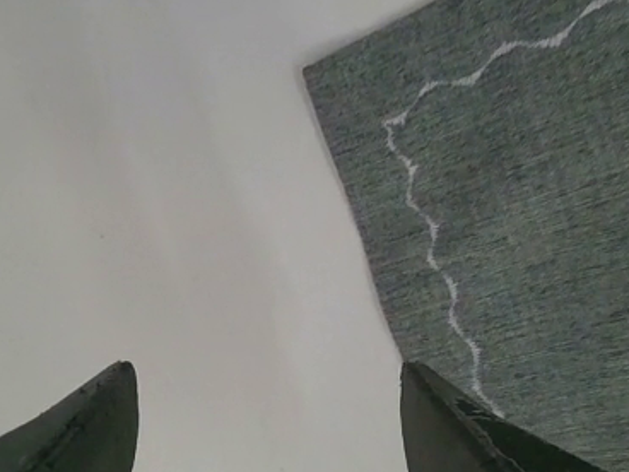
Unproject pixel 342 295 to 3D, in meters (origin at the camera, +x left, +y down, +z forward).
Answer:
(-0.009, 0.020, 0.223)

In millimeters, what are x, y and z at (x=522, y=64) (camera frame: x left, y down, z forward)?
(-57, -47, 190)

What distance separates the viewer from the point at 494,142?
19.6cm

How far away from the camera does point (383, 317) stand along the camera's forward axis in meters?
0.218

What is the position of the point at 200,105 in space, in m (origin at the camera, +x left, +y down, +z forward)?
(0.040, -0.045, 0.233)

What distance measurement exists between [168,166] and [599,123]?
14.1 cm

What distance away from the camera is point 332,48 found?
0.694 feet

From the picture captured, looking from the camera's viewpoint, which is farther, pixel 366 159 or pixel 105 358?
pixel 105 358

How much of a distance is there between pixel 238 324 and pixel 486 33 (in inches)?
4.96

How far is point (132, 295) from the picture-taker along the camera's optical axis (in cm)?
25.9

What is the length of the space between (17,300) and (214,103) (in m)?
0.134

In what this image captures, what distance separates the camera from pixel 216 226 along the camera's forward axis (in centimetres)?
23.8

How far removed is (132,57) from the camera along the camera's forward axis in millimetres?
241

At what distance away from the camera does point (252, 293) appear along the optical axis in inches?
9.32

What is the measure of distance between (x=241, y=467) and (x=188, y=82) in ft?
0.477

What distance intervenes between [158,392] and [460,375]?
0.123 meters

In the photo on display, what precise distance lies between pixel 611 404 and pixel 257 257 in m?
0.121

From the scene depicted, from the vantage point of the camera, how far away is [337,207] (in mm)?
218

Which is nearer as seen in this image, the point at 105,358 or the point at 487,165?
the point at 487,165

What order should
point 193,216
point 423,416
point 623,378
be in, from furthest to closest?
point 193,216, point 623,378, point 423,416

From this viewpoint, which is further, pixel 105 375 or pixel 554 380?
pixel 554 380

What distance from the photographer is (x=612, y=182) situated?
186 mm

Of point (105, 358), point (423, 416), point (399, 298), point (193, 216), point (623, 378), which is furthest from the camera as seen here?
point (105, 358)
